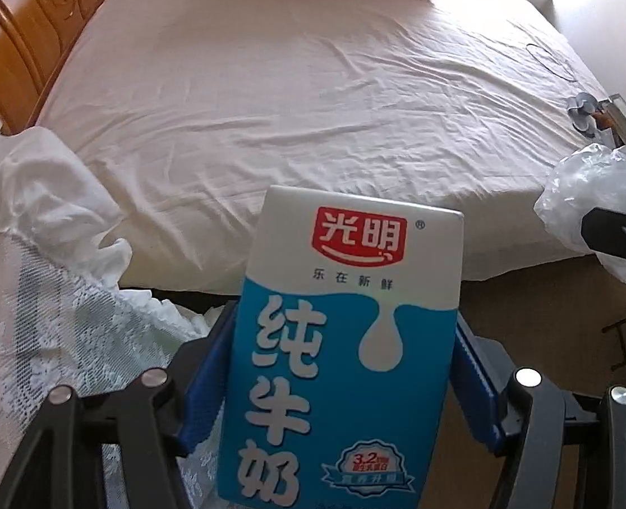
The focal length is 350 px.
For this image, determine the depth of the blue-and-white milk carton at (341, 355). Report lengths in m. I'd estimate 0.092m.
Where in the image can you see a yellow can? The camera can't see the yellow can from here.
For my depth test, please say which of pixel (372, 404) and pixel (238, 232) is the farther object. Pixel (238, 232) is further.
